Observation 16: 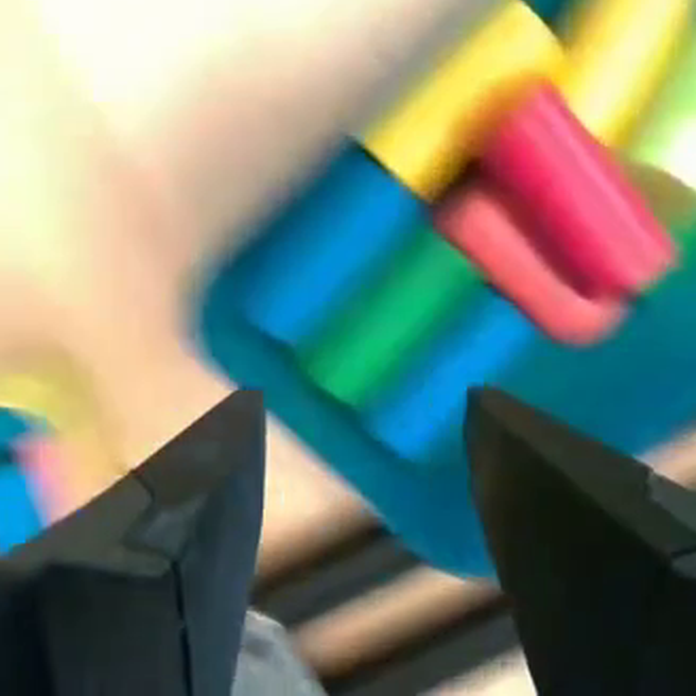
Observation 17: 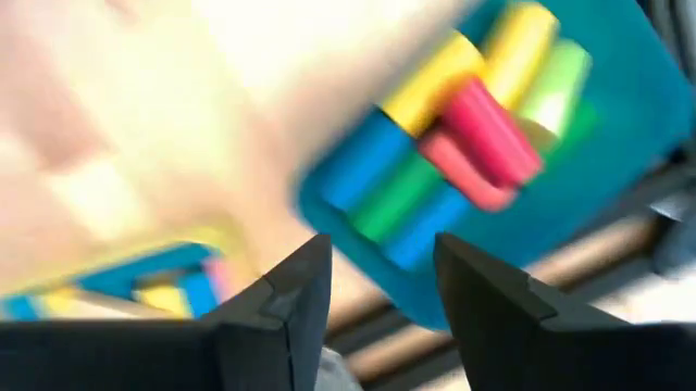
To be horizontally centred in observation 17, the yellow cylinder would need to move left.
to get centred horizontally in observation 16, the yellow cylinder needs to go left.
